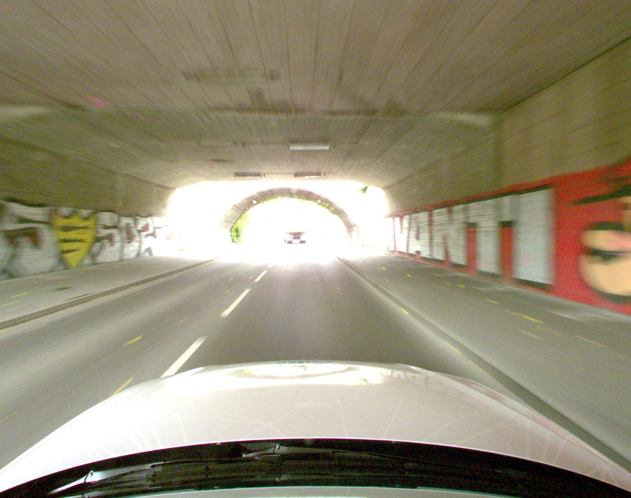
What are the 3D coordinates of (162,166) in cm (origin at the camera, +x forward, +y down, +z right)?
(1630, -402, -757)

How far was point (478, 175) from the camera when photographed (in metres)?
10.8

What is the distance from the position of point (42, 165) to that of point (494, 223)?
14.2 metres

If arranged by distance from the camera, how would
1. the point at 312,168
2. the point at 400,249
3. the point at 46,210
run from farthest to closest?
the point at 400,249 → the point at 312,168 → the point at 46,210

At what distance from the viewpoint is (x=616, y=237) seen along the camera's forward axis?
6.24 m

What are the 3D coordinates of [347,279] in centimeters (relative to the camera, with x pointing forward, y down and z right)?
(1131, 95, 102)

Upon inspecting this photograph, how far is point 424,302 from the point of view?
7002mm

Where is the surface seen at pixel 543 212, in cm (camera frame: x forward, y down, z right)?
(801, -84, 516)

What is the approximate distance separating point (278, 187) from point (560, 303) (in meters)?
27.1

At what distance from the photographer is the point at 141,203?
17.5m

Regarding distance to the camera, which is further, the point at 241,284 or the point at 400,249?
the point at 400,249

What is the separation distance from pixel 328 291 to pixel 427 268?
595 cm

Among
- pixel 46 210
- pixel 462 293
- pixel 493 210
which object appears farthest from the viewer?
pixel 46 210

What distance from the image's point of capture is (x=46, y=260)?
1096cm

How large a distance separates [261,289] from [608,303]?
7238 mm

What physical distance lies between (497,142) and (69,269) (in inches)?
586

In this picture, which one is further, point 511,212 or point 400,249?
point 400,249

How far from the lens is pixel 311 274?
12.4 meters

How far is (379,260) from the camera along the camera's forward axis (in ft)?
55.4

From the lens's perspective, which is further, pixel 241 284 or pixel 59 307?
pixel 241 284

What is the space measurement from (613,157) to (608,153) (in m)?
0.14

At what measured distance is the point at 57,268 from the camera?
37.8 ft

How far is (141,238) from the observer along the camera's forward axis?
58.0 feet
